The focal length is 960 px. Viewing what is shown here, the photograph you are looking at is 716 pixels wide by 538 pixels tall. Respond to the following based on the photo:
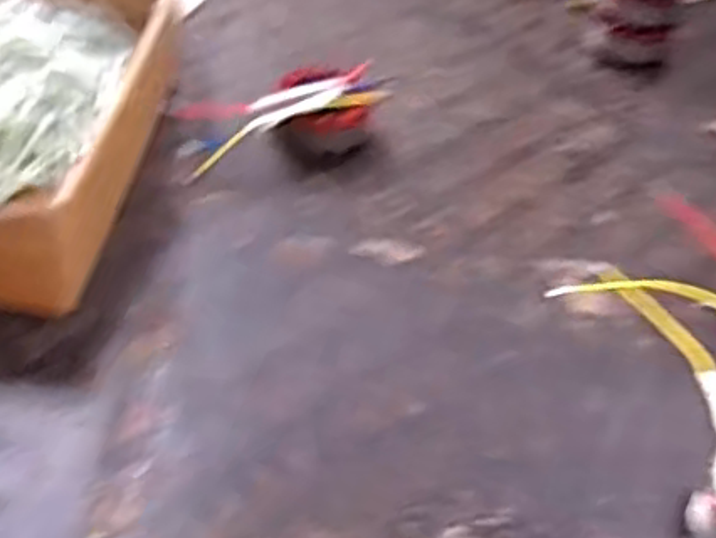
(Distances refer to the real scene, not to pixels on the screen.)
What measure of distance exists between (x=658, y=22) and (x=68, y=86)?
0.561m

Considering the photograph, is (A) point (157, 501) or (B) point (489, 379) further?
(B) point (489, 379)

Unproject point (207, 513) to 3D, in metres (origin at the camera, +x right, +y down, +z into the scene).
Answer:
(-0.085, 0.137, 0.548)

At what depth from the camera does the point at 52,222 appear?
595 mm

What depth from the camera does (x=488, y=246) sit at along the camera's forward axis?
2.402 feet

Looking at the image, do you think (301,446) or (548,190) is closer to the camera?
(301,446)

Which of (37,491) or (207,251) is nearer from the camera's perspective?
(37,491)

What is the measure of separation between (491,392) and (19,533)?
0.295m

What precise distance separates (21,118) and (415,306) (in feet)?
1.099

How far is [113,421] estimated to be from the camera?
58.6 centimetres

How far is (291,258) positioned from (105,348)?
15.3 centimetres

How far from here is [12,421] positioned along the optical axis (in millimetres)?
576

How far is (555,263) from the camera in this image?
722 millimetres

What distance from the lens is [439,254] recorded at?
2.371 feet

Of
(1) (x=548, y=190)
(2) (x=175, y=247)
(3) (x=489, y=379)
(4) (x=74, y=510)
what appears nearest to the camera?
(4) (x=74, y=510)

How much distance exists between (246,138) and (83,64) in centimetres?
15.4

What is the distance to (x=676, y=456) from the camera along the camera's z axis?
602 mm

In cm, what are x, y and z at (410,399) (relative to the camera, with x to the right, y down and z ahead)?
(3.4, 8.3, 61.5)

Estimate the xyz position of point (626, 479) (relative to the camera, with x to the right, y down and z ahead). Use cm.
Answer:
(16.4, 12.8, 58.9)

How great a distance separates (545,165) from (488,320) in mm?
203

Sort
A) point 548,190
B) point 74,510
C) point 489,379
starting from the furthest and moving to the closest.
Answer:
point 548,190 → point 489,379 → point 74,510

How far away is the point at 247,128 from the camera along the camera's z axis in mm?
762

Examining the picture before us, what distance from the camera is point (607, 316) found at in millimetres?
679
